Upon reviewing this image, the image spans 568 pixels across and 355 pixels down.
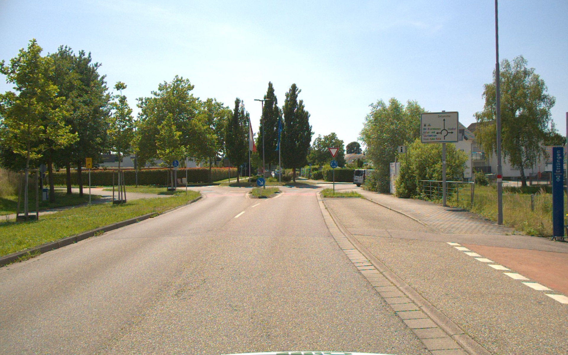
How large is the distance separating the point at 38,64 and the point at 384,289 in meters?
18.6

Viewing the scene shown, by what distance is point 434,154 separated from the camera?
26.8m

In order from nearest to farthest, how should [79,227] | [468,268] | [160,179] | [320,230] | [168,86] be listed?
1. [468,268]
2. [320,230]
3. [79,227]
4. [168,86]
5. [160,179]

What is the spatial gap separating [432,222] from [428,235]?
2.73 m

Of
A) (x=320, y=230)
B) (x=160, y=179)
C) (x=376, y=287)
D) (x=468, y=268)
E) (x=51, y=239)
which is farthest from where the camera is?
(x=160, y=179)

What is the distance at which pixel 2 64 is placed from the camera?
19316 millimetres

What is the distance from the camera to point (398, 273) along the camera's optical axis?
7496 mm

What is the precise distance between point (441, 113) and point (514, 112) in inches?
1507

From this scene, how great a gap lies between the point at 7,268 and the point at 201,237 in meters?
4.16

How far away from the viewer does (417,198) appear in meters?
26.4

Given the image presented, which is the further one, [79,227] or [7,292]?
[79,227]

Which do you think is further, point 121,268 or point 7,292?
point 121,268

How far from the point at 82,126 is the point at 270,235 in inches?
1022

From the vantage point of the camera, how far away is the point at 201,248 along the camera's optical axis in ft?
32.4

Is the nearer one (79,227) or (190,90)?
(79,227)

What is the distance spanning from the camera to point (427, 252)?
9767mm

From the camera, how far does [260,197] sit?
106 feet

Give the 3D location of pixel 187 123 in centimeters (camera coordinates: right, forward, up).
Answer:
(-1395, 6560, 674)

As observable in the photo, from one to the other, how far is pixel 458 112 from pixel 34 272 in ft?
54.5

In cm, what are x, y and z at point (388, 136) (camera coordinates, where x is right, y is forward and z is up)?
(721, 3434, 264)

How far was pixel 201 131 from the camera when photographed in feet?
213

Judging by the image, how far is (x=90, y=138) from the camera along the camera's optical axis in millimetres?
35636

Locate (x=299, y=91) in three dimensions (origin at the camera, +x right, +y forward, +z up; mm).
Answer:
(1263, 57740, 9597)
